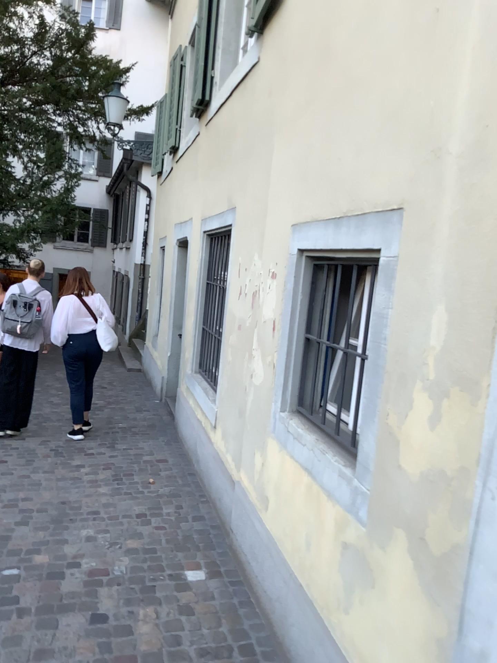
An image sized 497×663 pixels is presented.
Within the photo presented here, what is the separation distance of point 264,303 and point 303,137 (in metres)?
0.96

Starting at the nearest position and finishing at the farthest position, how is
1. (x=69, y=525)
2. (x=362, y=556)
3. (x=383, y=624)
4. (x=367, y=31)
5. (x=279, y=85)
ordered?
(x=383, y=624)
(x=362, y=556)
(x=367, y=31)
(x=279, y=85)
(x=69, y=525)

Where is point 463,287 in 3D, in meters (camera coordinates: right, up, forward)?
(0.53, 0.09, 1.35)

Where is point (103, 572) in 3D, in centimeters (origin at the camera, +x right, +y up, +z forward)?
(-76, -131, 288)

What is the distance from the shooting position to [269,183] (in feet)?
10.1

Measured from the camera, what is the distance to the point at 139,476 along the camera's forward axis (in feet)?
14.3

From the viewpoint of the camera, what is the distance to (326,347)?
8.00ft

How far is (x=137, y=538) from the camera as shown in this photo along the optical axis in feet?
10.8

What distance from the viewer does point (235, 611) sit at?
8.59ft

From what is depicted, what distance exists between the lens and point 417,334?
1555mm

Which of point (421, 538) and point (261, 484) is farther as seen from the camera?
point (261, 484)

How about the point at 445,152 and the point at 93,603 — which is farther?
the point at 93,603

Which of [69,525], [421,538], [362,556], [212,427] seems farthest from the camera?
[212,427]

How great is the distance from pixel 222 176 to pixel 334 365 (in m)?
2.62

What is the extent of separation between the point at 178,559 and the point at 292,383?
50.6 inches

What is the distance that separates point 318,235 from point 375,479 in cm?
109

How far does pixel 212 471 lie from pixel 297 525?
1679 millimetres

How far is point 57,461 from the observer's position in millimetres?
4602

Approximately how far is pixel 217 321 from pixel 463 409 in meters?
3.32

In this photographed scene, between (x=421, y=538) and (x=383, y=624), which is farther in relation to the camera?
(x=383, y=624)

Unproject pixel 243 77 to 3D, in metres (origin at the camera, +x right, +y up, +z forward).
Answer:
(-0.03, 1.75, 3.90)

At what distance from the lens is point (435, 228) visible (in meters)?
1.49

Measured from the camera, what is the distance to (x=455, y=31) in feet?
4.73
